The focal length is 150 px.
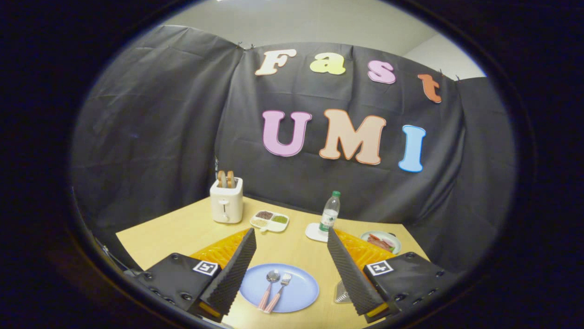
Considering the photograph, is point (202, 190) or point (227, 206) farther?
point (202, 190)

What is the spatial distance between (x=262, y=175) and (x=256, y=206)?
246mm

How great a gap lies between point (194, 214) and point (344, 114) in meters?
0.969

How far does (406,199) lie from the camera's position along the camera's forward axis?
2.260 feet

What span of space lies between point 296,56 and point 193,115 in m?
0.851

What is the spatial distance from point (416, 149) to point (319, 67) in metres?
0.856

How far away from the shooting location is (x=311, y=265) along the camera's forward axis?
1.206ft

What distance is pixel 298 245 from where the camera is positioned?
47.7 centimetres

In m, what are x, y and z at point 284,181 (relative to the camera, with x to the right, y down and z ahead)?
(-0.047, 0.117, 0.898)

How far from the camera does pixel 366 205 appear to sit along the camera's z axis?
0.780 metres

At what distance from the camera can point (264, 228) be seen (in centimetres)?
54.1

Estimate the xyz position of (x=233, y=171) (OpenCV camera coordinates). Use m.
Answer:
(-0.394, 0.048, 0.980)

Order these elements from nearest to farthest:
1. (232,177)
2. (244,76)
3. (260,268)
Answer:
(260,268)
(232,177)
(244,76)

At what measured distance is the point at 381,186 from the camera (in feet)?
2.474

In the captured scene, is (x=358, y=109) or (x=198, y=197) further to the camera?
(x=198, y=197)

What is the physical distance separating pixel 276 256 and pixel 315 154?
2.057 feet

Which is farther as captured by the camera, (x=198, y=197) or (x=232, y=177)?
(x=198, y=197)

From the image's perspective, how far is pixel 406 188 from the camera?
70.3 cm

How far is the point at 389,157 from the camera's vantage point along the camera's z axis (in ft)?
2.426

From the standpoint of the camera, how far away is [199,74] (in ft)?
2.283

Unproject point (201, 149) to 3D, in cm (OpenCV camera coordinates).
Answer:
(-60.6, -12.3, 89.0)

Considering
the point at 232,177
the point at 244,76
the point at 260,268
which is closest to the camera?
the point at 260,268

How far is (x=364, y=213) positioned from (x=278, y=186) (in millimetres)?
552
